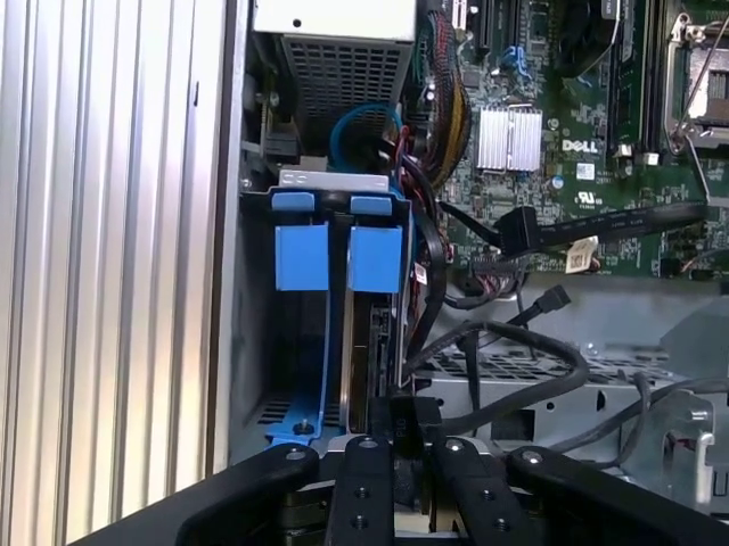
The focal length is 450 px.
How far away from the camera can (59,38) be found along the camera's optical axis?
0.327m

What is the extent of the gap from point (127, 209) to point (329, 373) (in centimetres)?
21.4

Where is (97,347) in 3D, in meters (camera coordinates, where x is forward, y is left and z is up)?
(0.328, 0.197, -0.051)

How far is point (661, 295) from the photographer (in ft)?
1.105

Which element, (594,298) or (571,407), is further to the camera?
(594,298)

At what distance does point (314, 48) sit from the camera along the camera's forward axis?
18.0 centimetres

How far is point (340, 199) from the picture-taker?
0.184 meters

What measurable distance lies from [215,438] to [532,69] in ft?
1.021

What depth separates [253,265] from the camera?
0.210 m

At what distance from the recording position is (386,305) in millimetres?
187

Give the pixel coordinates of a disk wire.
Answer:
(408, 410)

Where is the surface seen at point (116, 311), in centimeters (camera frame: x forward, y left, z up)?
(32.9, 18.3, -2.4)

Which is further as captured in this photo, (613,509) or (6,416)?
(6,416)

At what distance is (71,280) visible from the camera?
32.7cm

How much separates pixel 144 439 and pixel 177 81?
0.876 ft

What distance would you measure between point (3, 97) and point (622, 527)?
43.3 cm

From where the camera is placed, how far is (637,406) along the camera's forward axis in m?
0.222

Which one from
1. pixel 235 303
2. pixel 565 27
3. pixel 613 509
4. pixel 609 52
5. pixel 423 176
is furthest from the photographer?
pixel 609 52
